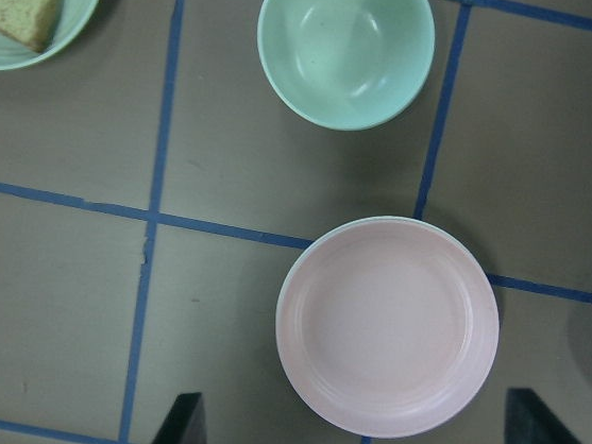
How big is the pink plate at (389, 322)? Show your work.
Real size ≈ 20.5 cm
Edge pixels: (276, 327), (497, 327)
Apparent size = 497 − 276 = 221 px
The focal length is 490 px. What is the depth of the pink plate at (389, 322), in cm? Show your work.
Depth = focal length × real size / apparent size = 490 × 20.5 / 221 = 45.5 cm
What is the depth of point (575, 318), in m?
0.48
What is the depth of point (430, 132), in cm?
45.5
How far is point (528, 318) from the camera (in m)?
0.48
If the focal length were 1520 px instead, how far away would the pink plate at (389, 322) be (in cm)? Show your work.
Depth = focal length × real size / apparent size = 1520 × 20.5 / 221 = 141.0 cm
